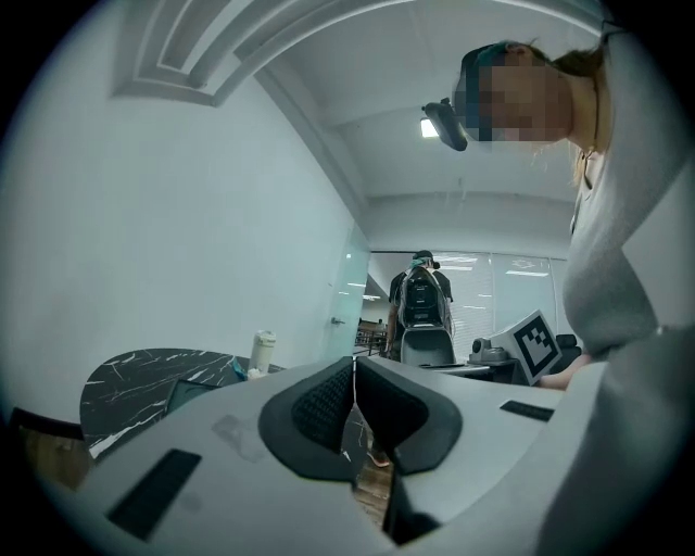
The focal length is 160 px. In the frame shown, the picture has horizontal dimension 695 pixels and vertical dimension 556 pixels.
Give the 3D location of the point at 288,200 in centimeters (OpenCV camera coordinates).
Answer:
(-51.1, -63.0, 122.4)

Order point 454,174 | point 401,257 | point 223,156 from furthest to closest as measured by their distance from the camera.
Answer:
point 401,257 > point 454,174 > point 223,156

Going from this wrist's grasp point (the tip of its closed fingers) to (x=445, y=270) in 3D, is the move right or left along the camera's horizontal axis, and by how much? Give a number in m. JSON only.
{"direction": "right", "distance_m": 1.417}

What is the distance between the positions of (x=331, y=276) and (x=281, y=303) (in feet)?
2.49

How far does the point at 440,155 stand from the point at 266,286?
275.0 cm

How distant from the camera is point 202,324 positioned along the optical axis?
716 millimetres

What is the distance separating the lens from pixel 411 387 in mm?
64

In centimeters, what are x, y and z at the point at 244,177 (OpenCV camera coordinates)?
(-69.0, -65.1, 86.4)

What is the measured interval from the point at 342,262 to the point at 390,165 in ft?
5.81

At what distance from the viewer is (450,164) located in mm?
1955

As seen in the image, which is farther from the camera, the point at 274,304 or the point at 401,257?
the point at 401,257

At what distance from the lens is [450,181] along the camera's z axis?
88.05 inches

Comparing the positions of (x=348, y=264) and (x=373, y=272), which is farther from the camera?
(x=373, y=272)

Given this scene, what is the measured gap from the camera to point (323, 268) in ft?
5.70

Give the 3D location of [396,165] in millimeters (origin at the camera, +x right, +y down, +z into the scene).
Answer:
(731, -1775, 2263)

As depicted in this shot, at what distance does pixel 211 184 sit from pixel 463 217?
3145 mm

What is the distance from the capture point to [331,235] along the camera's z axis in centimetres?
185.1

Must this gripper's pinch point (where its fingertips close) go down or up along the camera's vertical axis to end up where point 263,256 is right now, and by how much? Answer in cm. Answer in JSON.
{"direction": "up", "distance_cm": 19.8}

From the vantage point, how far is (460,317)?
6.510 ft

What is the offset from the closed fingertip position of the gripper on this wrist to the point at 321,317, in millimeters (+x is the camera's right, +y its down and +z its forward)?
(-327, 397, 1663)

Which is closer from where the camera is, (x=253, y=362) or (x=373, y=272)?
(x=253, y=362)

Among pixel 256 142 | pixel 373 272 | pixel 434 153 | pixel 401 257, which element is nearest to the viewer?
pixel 256 142

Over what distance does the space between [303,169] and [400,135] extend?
59.35 inches

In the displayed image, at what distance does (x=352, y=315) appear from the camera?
2387 mm

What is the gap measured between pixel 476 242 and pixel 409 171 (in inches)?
60.82

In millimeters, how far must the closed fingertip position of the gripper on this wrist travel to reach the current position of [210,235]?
1048

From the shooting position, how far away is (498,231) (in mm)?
2025
